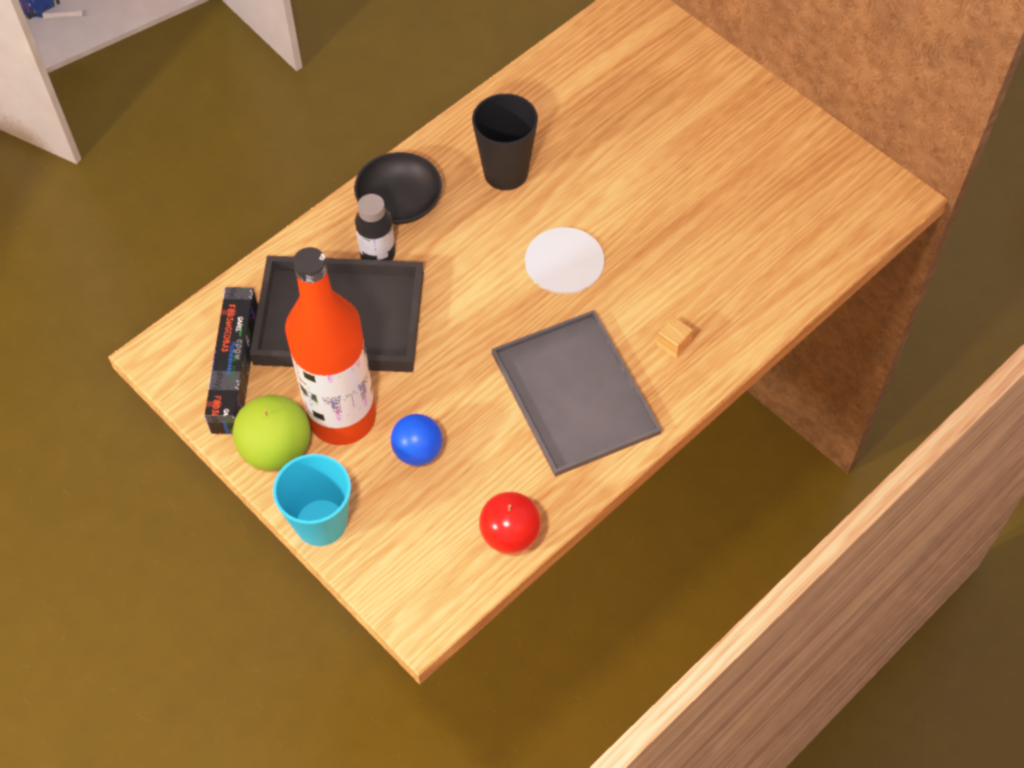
the ball @ (416, 439) z distance from camera: 163 cm
foreground pick, the bottle @ (329, 355) vs the coaster @ (564, 260): the bottle
distance from camera to the block @ (675, 337): 172 cm
measured depth of point (639, 424): 169 cm
point (509, 109) distance from lens: 182 cm
range the block @ (675, 337) to the ball @ (416, 439): 32 cm
range to point (26, 82): 263 cm
viewer distance to point (553, 273): 179 cm
